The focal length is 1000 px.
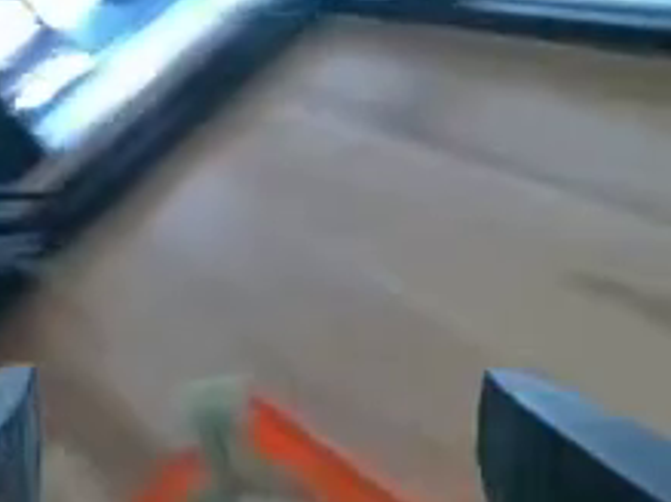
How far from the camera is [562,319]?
1.434 ft

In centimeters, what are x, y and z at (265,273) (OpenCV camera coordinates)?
(-4.2, 1.3, 57.5)

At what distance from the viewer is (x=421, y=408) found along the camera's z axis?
438 millimetres

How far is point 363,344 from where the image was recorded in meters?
0.488

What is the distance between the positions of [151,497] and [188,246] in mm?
272

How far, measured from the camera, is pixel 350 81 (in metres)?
0.704

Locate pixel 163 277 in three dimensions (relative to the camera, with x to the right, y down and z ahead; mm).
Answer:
(-111, 17, 632)

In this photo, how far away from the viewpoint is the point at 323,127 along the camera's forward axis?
675mm

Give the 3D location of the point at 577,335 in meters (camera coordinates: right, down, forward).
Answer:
(0.096, 0.034, 0.428)

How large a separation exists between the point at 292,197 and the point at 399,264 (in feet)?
0.420

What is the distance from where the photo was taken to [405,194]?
22.32 inches

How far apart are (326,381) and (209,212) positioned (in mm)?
217

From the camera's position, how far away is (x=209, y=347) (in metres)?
0.549

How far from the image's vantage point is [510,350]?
44.0cm

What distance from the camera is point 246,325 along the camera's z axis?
0.550 m
